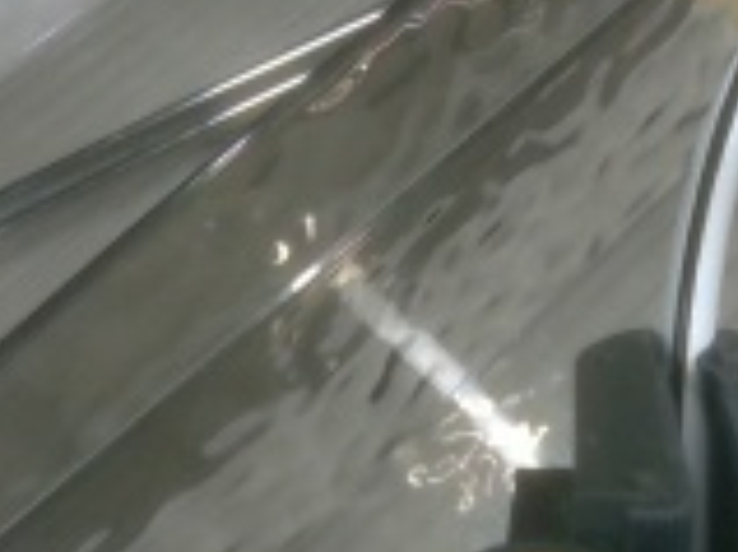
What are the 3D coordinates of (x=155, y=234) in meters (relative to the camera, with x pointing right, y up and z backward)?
(-0.037, 0.007, -0.199)

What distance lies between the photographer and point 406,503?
9.28 inches

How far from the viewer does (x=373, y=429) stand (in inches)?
9.09

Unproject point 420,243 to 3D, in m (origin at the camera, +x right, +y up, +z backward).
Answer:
(0.011, 0.006, -0.201)

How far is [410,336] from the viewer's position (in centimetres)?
21.8

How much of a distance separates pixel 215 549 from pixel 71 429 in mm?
37

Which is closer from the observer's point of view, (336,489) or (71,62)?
(336,489)

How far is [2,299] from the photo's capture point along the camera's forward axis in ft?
0.968

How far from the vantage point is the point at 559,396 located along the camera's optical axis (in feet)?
0.788

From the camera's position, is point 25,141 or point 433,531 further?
point 25,141

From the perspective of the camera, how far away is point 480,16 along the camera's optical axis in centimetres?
22.7

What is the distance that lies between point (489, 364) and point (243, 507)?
0.070m

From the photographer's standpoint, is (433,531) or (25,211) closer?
(433,531)

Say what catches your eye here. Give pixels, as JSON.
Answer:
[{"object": "white plastic spoon", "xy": [721, 173]}]

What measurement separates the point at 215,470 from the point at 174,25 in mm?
183

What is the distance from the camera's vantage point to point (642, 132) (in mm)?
238

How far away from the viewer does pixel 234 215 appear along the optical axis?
21.0 centimetres

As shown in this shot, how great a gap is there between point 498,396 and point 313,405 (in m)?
0.056
